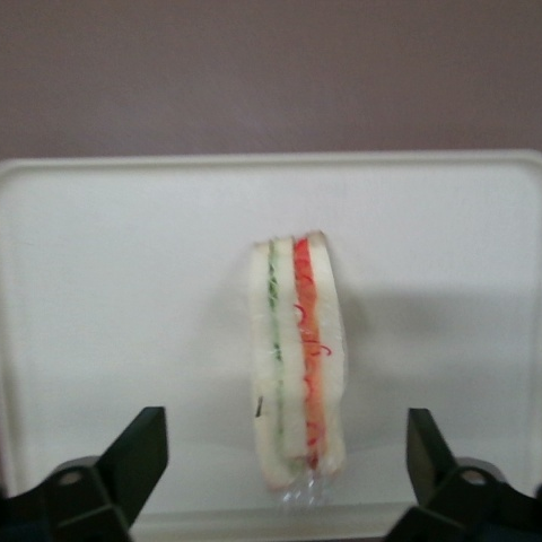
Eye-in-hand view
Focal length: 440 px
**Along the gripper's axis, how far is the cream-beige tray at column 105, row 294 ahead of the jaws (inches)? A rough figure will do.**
5 in

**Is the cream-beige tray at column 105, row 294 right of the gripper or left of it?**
left

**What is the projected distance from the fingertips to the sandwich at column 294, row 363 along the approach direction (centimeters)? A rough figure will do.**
6 cm

